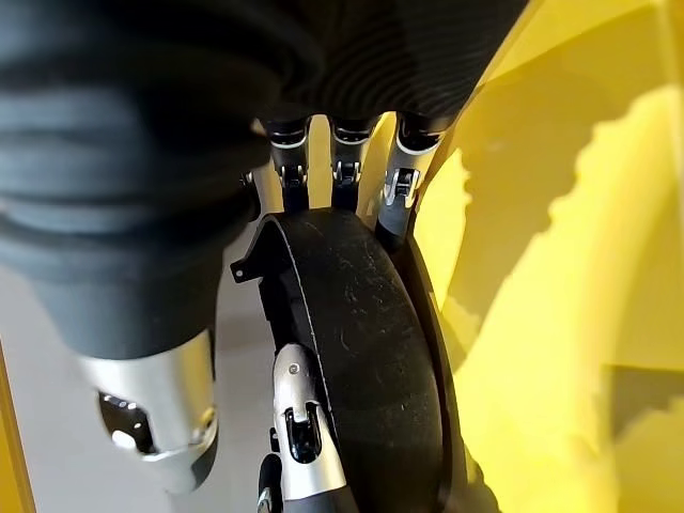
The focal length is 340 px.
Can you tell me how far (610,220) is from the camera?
10.0cm

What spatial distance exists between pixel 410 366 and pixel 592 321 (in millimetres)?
63

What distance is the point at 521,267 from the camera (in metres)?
0.126

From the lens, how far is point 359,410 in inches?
4.81

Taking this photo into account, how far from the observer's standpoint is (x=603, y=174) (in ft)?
0.333

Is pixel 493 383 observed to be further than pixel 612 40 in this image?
Yes

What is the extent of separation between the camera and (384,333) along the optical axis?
5.52 inches

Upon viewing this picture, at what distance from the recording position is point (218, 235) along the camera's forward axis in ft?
0.201

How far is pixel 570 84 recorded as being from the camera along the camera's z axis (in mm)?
108

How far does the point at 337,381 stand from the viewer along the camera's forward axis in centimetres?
12.3

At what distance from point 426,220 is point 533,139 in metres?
0.057

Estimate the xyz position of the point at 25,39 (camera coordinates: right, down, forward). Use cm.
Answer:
(-3.3, -2.6, 3.6)

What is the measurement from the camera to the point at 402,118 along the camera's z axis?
0.366ft

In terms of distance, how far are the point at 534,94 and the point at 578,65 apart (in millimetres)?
14

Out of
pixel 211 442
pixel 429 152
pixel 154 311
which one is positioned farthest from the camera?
pixel 429 152

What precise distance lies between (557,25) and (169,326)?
5.76 inches

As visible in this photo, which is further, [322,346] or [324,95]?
[322,346]

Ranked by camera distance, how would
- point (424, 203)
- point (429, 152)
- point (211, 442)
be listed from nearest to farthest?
point (211, 442)
point (429, 152)
point (424, 203)

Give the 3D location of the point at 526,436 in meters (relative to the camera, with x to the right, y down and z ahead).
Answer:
(0.076, 0.063, 0.129)

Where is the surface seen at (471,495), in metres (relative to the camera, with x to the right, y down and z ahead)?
(0.066, 0.101, 0.153)

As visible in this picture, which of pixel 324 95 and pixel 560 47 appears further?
pixel 560 47

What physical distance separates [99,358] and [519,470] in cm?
15.0

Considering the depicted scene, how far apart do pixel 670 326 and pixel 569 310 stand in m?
0.026
